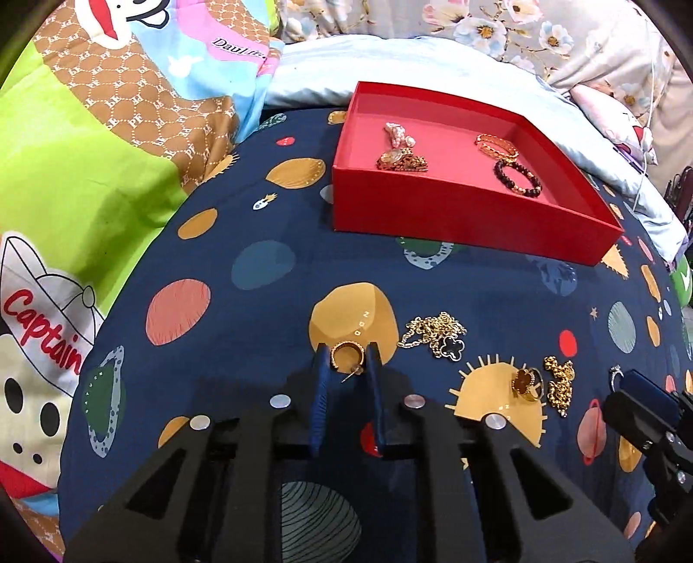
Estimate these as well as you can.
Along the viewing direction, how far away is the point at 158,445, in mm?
~90 mm
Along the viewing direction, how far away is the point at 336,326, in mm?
~132 mm
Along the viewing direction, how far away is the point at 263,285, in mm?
~147 mm
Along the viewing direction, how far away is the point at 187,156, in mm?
~203 mm
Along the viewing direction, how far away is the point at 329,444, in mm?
~102 mm
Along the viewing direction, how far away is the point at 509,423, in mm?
~61 mm
